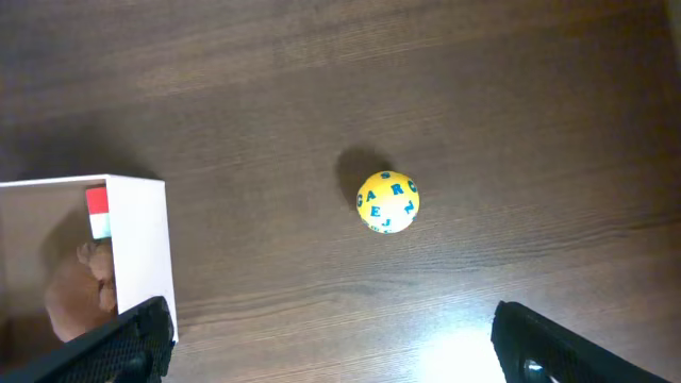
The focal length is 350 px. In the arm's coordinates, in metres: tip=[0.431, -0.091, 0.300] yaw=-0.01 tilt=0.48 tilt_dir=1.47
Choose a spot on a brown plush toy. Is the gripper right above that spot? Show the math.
Brown plush toy: pixel (81, 288)
Going straight down, the gripper lands at: (325, 234)
Gap right in the image ≈ -0.236 m
Gap up in the image ≈ -0.050 m
Image right, in the arm's axes = (cos(yaw), sin(yaw)) = (cos(-0.01), sin(-0.01)) = (1.000, -0.010)
Image up, in the arm's axes = (-sin(yaw), cos(yaw)) = (0.010, 1.000)
Move = gap right * image right + gap up * image up = -0.236 * (1.000, -0.010) + (-0.050) * (0.010, 1.000) = (-0.236, -0.048) m
Goal = tip + move = (0.431, -0.091) + (-0.236, -0.048) = (0.195, -0.139) m
Distance to move = sqrt((-0.236)^2 + (-0.048)^2) = 0.241 m
Lined up (within 0.02 m)? 0.241 >= 0.02, so no
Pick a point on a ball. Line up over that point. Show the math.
Ball: pixel (388, 192)
Going straight down, the gripper lands at: (325, 234)
Gap right in the image ≈ 0.063 m
Gap up in the image ≈ 0.048 m
Image right, in the arm's axes = (cos(yaw), sin(yaw)) = (cos(-0.01), sin(-0.01)) = (1.000, -0.010)
Image up, in the arm's axes = (-sin(yaw), cos(yaw)) = (0.010, 1.000)
Move = gap right * image right + gap up * image up = 0.063 * (1.000, -0.010) + 0.048 * (0.010, 1.000) = (0.063, 0.047) m
Goal = tip + move = (0.431, -0.091) + (0.063, 0.047) = (0.494, -0.044) m
Distance to move = sqrt(0.063^2 + 0.047^2) = 0.079 m
Already lined up (within 0.02 m)? 0.079 >= 0.02, so no
